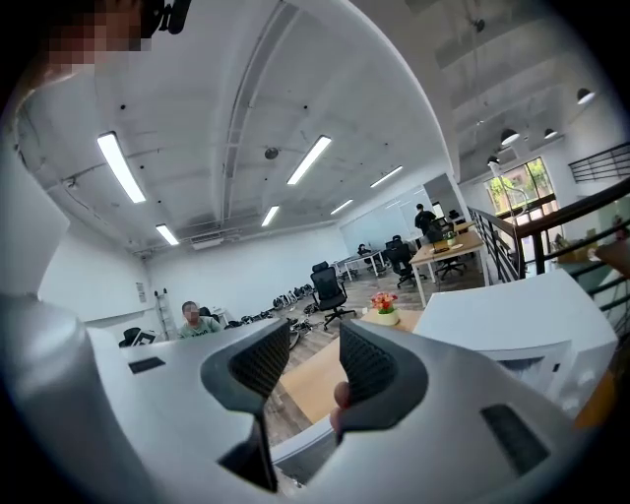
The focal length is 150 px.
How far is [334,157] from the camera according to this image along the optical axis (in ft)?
11.09

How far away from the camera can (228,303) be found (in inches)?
160.04

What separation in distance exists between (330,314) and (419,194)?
455.7 centimetres

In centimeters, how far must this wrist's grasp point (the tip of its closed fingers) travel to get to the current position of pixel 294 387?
73.8

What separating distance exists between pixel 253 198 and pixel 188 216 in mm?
1822

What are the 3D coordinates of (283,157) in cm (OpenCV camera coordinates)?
(-67.6, -199.5, 286.0)

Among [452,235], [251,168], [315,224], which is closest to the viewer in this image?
[452,235]

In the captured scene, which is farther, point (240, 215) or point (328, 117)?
point (240, 215)

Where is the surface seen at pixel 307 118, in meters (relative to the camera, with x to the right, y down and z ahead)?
(-0.137, -2.301, 2.107)

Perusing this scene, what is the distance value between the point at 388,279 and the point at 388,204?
9.158 feet

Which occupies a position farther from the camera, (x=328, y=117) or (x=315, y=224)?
(x=315, y=224)

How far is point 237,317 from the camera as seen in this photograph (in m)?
4.08

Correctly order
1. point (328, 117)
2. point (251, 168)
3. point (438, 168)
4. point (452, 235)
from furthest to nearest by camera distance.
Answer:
1. point (438, 168)
2. point (251, 168)
3. point (328, 117)
4. point (452, 235)

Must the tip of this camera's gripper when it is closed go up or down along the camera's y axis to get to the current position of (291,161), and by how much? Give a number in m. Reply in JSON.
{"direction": "up", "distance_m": 2.066}

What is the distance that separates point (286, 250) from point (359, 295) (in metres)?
3.02

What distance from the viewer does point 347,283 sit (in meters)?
4.85

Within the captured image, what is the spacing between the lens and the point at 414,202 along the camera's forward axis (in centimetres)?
426.6

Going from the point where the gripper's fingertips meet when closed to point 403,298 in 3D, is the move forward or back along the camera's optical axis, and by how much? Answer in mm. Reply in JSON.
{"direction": "forward", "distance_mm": 2243}

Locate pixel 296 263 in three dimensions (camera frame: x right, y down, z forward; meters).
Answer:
(-0.677, 0.494, 5.340)

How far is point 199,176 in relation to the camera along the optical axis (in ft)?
7.45

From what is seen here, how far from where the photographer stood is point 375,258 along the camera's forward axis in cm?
515.2

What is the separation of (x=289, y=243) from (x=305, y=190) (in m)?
1.99

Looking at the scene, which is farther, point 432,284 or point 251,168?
point 251,168

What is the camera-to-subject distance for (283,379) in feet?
2.01

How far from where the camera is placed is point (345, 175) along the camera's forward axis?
14.304 ft

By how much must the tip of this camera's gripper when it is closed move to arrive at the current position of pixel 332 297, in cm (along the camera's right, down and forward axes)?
(31.9, 84.2, 257.5)

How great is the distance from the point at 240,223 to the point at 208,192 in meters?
1.70
